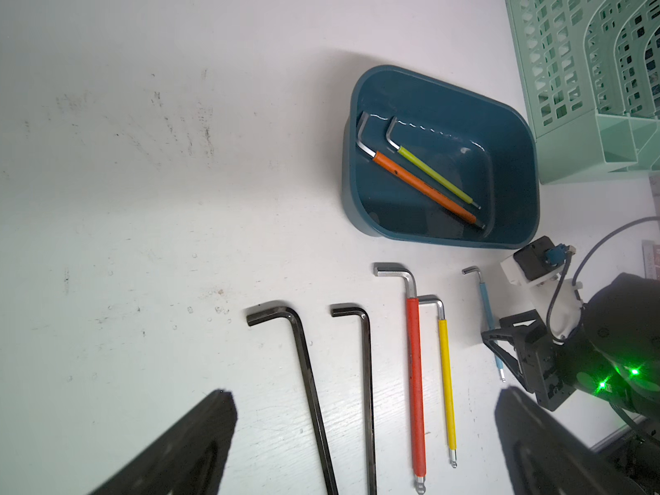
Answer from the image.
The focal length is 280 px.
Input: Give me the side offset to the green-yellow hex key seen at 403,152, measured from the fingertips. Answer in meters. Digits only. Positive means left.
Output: -0.044
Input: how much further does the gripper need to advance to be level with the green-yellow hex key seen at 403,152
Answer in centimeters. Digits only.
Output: 28.7
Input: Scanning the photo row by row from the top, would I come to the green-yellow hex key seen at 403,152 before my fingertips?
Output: yes
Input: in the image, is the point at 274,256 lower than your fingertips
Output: no
